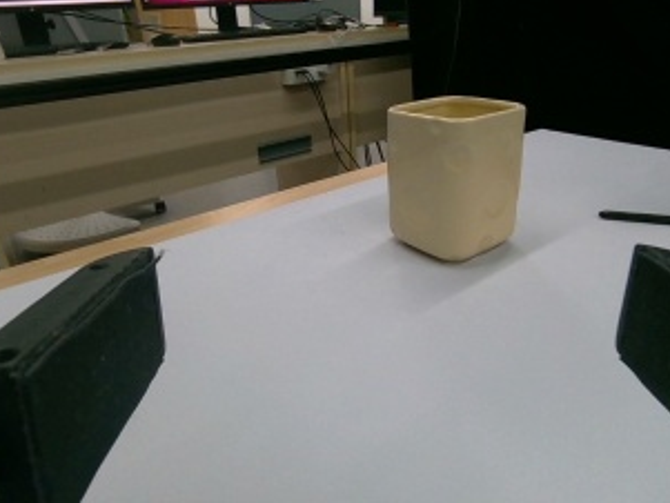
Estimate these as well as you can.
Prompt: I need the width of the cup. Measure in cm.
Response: 9.7

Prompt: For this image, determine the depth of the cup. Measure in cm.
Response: 32.0

